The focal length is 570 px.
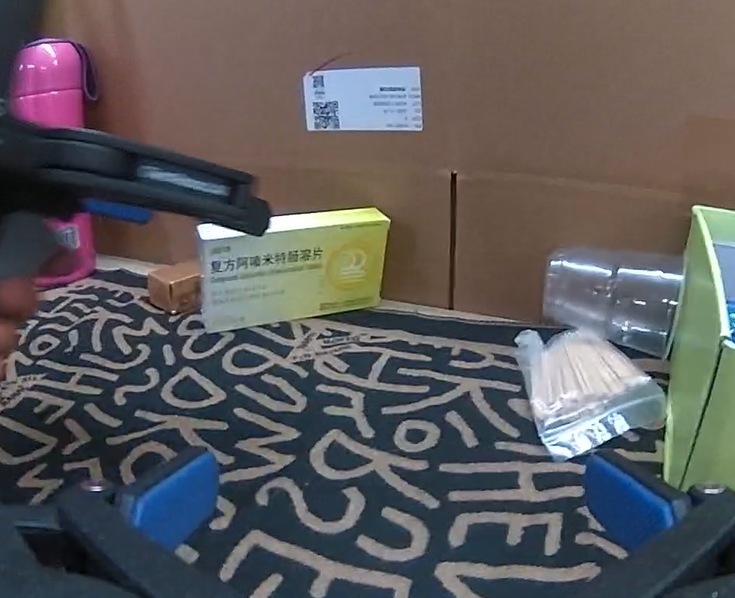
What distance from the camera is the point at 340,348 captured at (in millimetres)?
338

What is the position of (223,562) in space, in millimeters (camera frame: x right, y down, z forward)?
(-55, 97, 196)

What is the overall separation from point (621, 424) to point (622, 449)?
0.014 metres

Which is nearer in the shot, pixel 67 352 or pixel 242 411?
pixel 242 411

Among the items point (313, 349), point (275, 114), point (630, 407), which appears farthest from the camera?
point (275, 114)

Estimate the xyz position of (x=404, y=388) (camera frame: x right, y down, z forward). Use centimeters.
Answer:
(1.9, 4.7, 30.0)

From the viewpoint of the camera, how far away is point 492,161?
1.116 feet

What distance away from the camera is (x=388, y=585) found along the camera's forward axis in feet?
0.616

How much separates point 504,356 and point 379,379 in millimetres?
75

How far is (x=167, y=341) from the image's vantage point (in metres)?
0.346

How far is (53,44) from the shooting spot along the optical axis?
384 millimetres

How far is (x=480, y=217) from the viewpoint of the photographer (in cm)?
35.7

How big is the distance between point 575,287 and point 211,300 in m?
0.214

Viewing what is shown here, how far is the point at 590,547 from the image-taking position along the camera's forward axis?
0.196 meters

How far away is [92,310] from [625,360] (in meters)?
0.350

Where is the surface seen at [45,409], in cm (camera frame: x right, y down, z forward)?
(-17.8, 5.9, 28.0)

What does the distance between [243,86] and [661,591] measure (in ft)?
1.281

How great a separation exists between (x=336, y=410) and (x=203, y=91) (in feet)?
0.842

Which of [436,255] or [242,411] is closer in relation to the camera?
[242,411]

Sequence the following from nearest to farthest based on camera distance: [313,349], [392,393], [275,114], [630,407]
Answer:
1. [630,407]
2. [392,393]
3. [313,349]
4. [275,114]

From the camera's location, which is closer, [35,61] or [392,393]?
[392,393]

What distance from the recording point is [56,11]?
1.359ft

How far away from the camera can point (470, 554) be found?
199 mm
